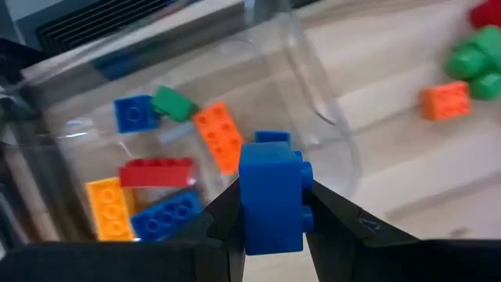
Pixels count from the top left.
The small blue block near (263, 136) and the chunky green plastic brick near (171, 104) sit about 87 millimeters from each other.
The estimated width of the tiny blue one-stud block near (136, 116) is 35 millimeters.
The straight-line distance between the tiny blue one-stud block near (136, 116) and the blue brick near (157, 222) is 102 millimeters.
